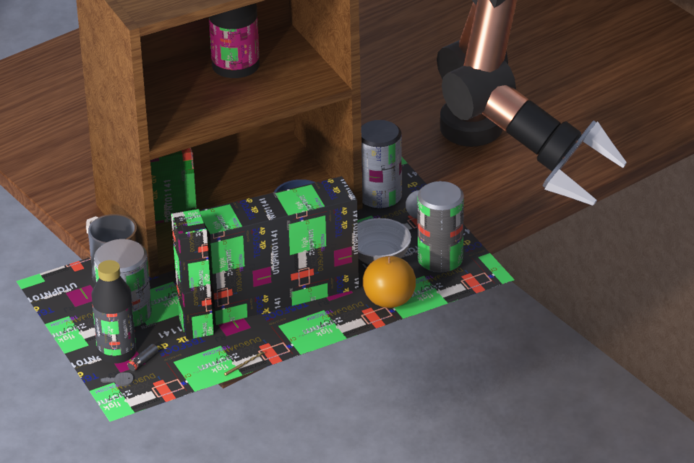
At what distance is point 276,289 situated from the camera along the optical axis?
3635 millimetres

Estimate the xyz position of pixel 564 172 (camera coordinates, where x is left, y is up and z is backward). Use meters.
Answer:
(-0.332, 0.090, -3.904)

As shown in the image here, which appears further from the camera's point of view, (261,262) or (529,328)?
(529,328)

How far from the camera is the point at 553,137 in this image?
371.8 cm

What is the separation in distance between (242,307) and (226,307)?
0.080 ft

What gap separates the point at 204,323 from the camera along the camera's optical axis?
3.60m

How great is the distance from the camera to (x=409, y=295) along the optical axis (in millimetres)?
3631

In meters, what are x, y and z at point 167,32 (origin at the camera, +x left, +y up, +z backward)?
(0.262, 0.291, -3.746)

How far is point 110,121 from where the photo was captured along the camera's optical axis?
3.66 m

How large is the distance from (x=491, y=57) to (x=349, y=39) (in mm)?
226

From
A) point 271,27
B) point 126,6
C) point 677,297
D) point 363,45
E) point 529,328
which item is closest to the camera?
point 126,6

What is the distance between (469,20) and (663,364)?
1.12m

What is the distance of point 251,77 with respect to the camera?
12.234 feet

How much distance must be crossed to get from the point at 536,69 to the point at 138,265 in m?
0.87

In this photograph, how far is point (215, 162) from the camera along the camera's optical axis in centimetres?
391.6

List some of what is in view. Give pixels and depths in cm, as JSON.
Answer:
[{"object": "battery", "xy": [142, 357], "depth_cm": 356.1}, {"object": "bowl", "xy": [382, 239], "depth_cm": 376.7}]

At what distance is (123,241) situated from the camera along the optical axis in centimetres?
361.1

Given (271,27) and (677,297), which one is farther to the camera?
(677,297)
